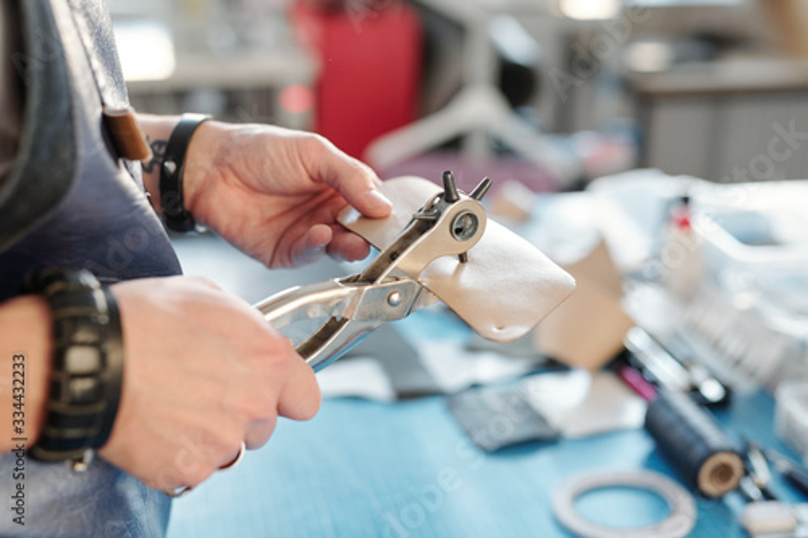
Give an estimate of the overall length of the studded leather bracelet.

0.075m

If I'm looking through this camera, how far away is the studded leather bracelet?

0.484m

